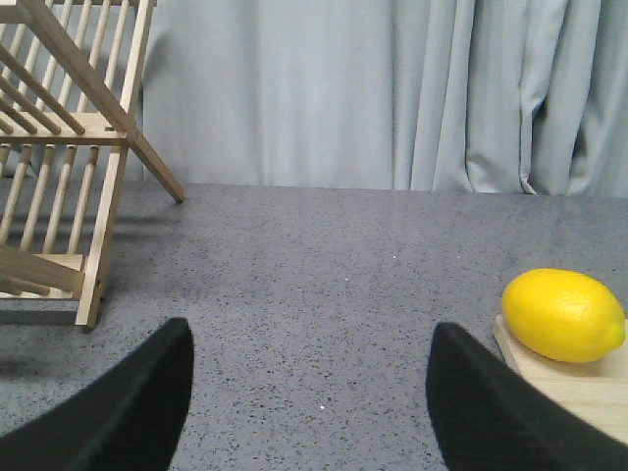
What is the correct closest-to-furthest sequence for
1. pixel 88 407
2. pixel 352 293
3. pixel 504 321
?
pixel 88 407 < pixel 504 321 < pixel 352 293

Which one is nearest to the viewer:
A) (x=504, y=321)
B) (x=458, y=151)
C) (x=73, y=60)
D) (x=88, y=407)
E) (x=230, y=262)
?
(x=88, y=407)

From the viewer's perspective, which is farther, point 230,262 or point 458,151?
point 458,151

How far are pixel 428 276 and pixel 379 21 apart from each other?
0.338m

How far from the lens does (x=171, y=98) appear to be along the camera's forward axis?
67.2 centimetres

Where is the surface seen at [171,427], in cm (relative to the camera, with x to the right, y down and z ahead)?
(-2.9, 4.3, 10.0)

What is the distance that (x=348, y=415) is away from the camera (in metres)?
0.344

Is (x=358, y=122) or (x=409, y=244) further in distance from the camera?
(x=358, y=122)

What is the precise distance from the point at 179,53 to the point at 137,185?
0.203 metres

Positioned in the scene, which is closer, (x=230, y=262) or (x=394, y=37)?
(x=230, y=262)

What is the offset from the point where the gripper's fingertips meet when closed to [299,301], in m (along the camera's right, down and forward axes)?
(-0.014, 0.049, 0.348)

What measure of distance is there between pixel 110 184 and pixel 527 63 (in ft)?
1.705

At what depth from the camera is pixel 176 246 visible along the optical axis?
0.559 metres

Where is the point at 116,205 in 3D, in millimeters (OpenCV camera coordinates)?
(-189, -10, 464)

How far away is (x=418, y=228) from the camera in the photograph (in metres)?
0.608

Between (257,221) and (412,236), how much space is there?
19.6 cm

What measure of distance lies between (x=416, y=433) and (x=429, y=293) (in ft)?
0.557

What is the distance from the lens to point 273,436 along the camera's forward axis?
0.328 m

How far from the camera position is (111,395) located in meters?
0.078

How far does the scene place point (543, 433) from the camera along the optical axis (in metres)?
0.072

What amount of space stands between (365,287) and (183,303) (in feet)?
0.582

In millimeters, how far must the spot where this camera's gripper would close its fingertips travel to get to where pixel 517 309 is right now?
294

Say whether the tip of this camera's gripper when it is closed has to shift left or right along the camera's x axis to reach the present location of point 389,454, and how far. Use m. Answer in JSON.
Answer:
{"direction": "right", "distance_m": 0.049}

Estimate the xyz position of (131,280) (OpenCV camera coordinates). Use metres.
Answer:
(-0.186, 0.066, 0.496)

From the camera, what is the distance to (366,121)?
681 mm

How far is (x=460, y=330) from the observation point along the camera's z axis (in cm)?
11.0

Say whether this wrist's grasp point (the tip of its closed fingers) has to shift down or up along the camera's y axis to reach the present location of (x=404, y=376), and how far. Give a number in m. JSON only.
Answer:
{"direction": "down", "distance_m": 0.092}
